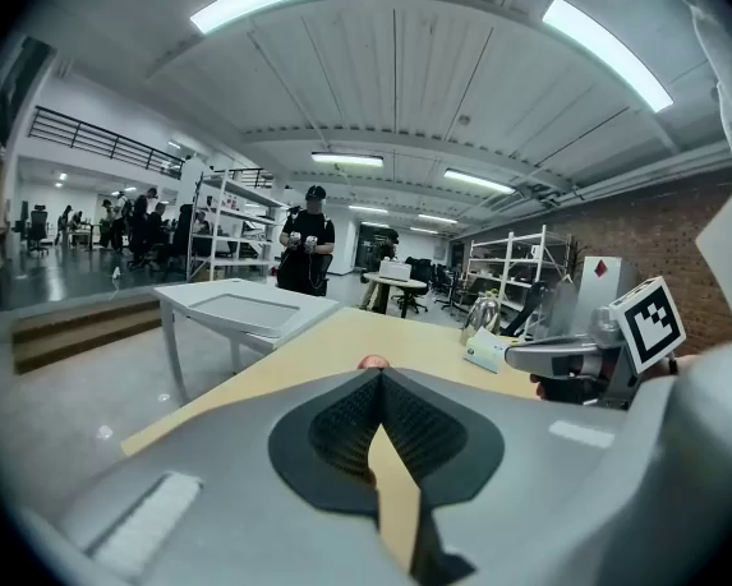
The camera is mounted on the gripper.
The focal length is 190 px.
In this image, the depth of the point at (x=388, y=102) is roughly 5 feet.
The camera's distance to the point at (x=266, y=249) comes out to 13 feet.
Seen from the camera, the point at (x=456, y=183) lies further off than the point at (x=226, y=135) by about 4 feet.
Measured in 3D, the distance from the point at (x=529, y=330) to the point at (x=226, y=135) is 19 feet.
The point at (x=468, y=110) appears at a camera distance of 5 feet.
